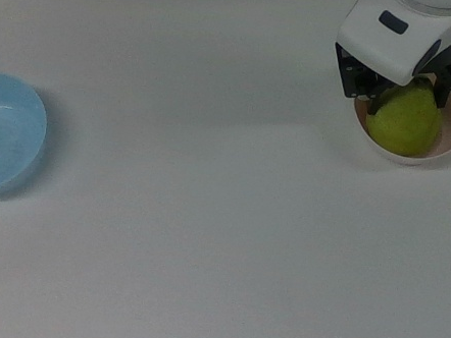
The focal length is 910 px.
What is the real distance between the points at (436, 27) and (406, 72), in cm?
3.9
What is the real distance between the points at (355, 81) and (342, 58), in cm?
3.4
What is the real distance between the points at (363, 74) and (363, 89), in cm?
1.3
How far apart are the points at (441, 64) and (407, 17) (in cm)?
9.1
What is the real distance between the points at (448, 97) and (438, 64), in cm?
12.7
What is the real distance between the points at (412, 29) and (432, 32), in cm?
1.4
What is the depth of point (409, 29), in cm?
64.8
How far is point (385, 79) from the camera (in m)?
0.786
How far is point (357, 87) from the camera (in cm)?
79.5
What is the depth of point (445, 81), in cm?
79.7
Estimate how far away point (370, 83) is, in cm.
81.0
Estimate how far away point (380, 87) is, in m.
0.792
